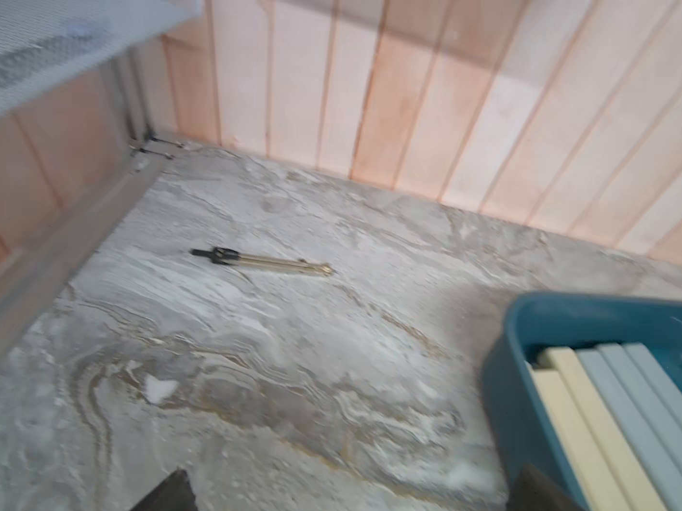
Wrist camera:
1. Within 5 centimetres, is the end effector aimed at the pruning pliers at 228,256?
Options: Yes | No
No
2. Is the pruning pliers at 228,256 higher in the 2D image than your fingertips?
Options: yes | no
yes
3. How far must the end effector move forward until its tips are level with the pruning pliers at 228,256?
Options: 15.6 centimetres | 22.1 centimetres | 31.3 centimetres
22.1 centimetres
